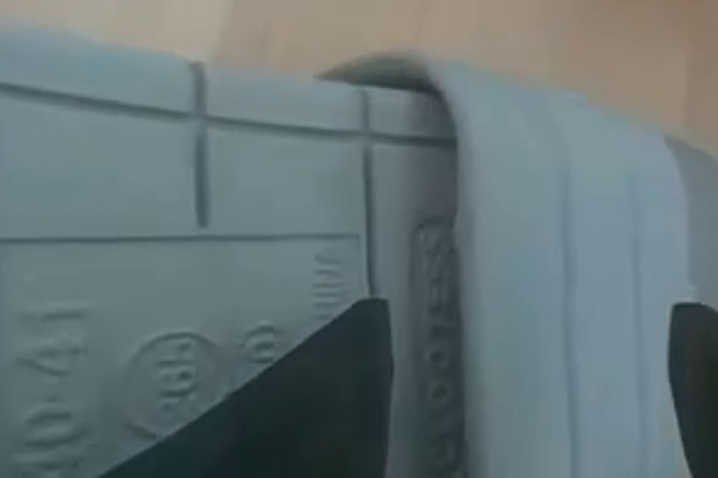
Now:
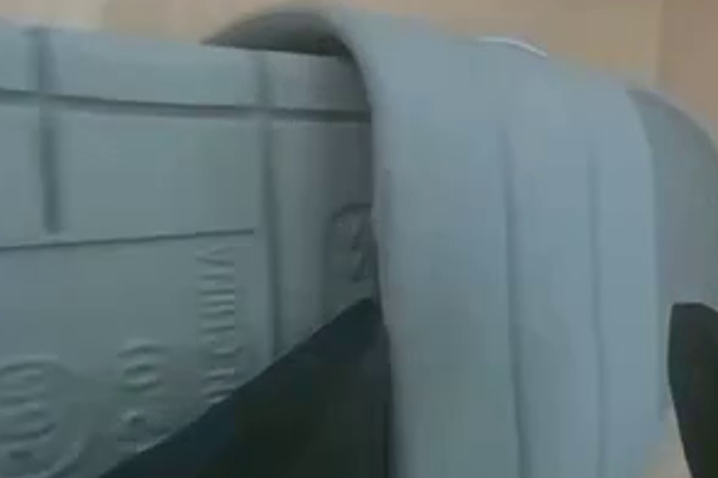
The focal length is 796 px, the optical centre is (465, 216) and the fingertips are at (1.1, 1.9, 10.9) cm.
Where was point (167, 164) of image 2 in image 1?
[291, 177]
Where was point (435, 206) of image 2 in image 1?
[508, 226]
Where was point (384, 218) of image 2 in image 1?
[466, 234]
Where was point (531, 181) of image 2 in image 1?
[584, 210]
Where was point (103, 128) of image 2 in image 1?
[244, 145]
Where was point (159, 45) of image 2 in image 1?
[288, 79]
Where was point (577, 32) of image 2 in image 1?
[614, 84]
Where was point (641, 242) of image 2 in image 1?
[683, 267]
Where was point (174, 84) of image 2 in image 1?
[299, 111]
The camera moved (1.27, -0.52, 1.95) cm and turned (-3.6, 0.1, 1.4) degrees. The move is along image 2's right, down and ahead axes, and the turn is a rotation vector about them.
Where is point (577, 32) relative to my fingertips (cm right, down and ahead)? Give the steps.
Same point in image 1: (614, 84)
Lens distortion: small
Corrected for the turn = (614, 84) rotated by (3.6, -0.1, -1.4) degrees = (611, 28)
Shift in x = 611 - 577 = 34 px
Pixels from centre = 611 - 465 = 146 px
Depth = (focal length × move right - pixels from centre × move ahead) / shift = (796 × 1.27 - 146 × 1.95) / 34 = (1010.92 - 284.7) / 34 = 726.22 / 34 = 21.4 cm
Right of the camera = (x - centre x) × depth / focal length = (577 - 465) × 21.4 / 796 = 3.0 cm
Down from the camera = (y - centre y) × depth / focal length = (32 - 216) × 21.4 / 796 = -4.9 cm
From the fingertips = (right, down, depth) - fingertips = (3.0, -4.9, 21.4) - (1.1, 1.9, 10.9) = (1.9, -6.8, 10.5) cm
Between the fingers? no
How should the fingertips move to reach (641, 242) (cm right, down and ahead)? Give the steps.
Same point in image 1: (683, 267)
Lens distortion: small
Corrected for the turn = (683, 267) rotated by (3.6, -0.1, -1.4) degrees = (682, 212)
Shift in x = 682 - 641 = 41 px
Pixels from centre = 682 - 465 = 217 px
Depth = (focal length × move right - pixels from centre × move ahead) / shift = (796 × 1.27 - 217 × 1.95) / 41 = (1010.92 - 423.15) / 41 = 587.77 / 41 = 14.3 cm
Right of the camera = (x - centre x) × depth / focal length = (641 - 465) × 14.3 / 796 = 3.2 cm
Down from the camera = (y - centre y) × depth / focal length = (242 - 216) × 14.3 / 796 = 0.5 cm
From the fingertips = (right, down, depth) - fingertips = (3.2, 0.5, 14.3) - (1.1, 1.9, 10.9) = (2.1, -1.4, 3.4) cm
Between the fingers? no
